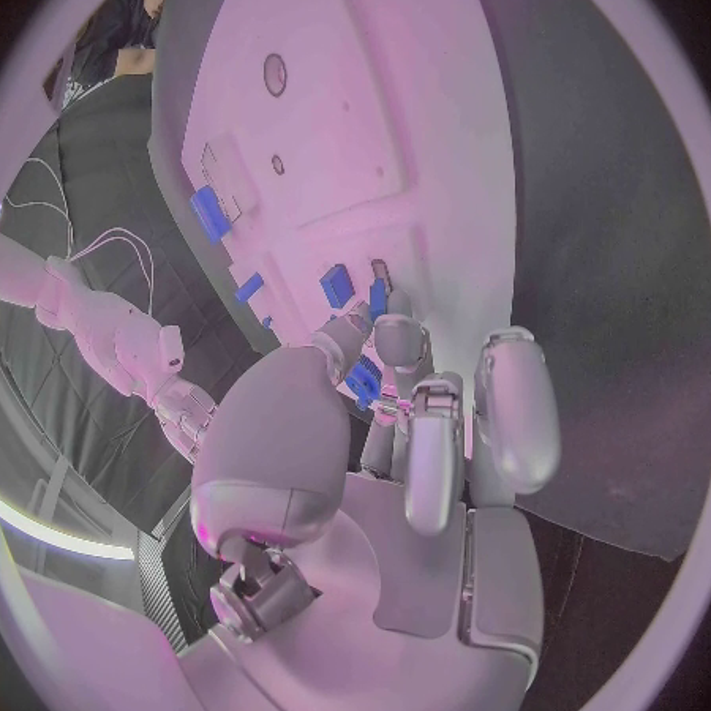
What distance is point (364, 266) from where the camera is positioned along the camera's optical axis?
5.43 inches

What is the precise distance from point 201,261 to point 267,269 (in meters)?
0.474

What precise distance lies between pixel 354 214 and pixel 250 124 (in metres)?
0.105

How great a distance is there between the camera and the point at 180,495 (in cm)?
94.2

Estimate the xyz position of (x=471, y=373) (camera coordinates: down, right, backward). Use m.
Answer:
(0.011, 0.084, -0.144)

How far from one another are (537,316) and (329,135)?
0.447 feet

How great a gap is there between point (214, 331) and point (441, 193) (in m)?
1.259

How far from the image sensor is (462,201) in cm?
8.2

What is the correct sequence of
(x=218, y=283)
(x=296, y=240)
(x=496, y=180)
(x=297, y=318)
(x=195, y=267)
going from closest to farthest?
1. (x=496, y=180)
2. (x=296, y=240)
3. (x=297, y=318)
4. (x=218, y=283)
5. (x=195, y=267)

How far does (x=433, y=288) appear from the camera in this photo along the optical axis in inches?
4.79

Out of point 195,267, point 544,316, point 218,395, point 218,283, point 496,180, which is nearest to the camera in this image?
point 496,180

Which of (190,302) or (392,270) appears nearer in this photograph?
(392,270)

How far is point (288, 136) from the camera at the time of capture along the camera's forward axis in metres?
0.105

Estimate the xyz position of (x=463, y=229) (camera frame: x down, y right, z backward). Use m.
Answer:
(-0.048, 0.052, -0.090)

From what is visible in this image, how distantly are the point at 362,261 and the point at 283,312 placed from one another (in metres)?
0.161

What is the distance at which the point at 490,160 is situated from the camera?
0.064m

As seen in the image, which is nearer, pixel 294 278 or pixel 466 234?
pixel 466 234

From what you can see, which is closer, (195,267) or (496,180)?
(496,180)

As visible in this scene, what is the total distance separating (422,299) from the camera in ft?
0.411

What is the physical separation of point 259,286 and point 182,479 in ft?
4.326

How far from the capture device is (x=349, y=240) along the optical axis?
133 millimetres

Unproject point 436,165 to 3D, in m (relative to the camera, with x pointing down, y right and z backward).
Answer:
(-0.068, 0.037, -0.078)

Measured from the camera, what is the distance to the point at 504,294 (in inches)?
3.71
